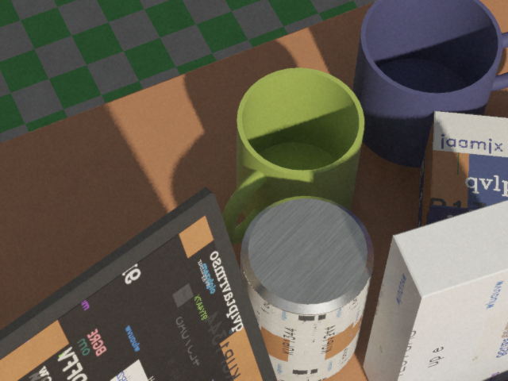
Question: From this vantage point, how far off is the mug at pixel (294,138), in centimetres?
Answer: 88.0 cm from the camera.

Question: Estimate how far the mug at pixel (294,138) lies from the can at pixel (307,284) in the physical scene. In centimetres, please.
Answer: Just about 18.8 cm.

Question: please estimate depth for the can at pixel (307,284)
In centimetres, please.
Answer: About 71.4 cm from the camera.

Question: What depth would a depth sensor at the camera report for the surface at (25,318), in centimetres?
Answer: Close to 61.9 cm.

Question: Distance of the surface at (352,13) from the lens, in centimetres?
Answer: Roughly 94.5 cm.

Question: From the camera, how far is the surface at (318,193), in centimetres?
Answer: That's 79.9 cm.

